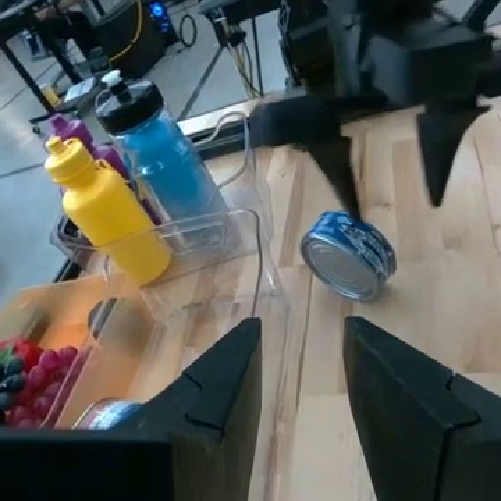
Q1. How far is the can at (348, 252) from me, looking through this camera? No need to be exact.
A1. Around 37 centimetres

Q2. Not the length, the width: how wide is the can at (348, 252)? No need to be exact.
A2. Around 8 centimetres

